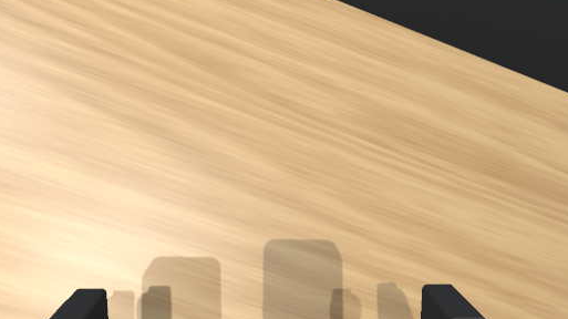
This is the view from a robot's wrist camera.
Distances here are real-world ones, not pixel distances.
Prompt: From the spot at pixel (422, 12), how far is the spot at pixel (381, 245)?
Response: Approximately 48.6 cm.

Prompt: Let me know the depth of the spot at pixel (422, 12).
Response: Looks like 65.7 cm.

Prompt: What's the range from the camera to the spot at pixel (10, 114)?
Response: Roughly 22.6 cm.

